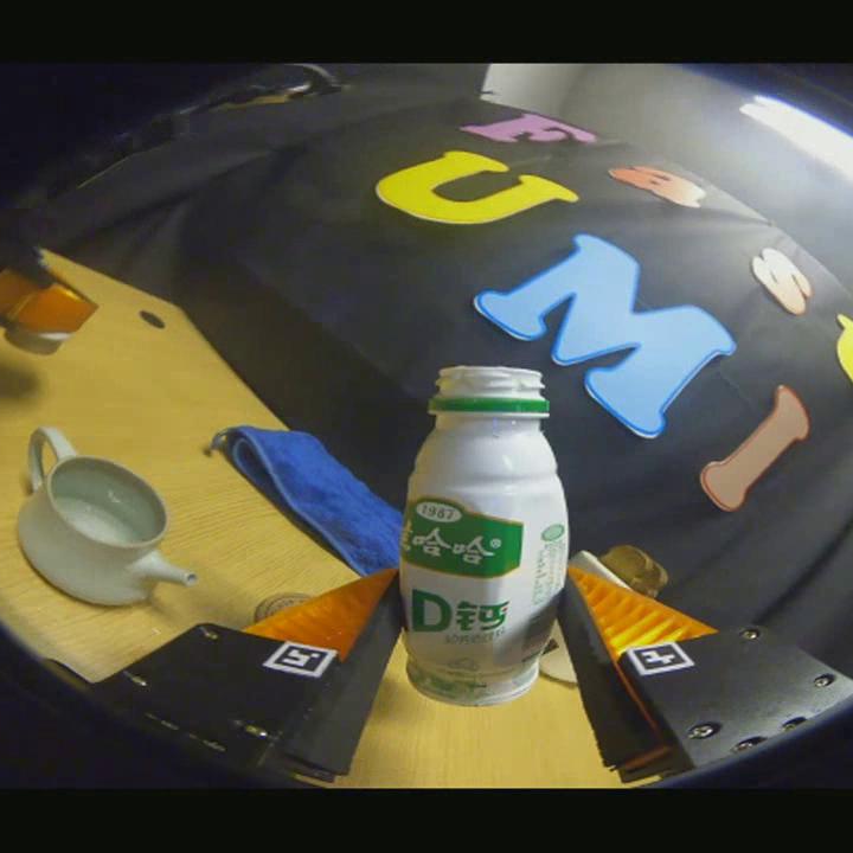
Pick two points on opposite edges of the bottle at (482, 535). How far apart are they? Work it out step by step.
Real size ≈ 5.5 cm
Edges: (401, 533), (567, 538)
Size in pixels = √((567 - 401)² + (538 - 533)²) = 166 px
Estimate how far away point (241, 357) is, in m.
0.48
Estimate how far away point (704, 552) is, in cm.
50.6
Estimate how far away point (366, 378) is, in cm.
50.0
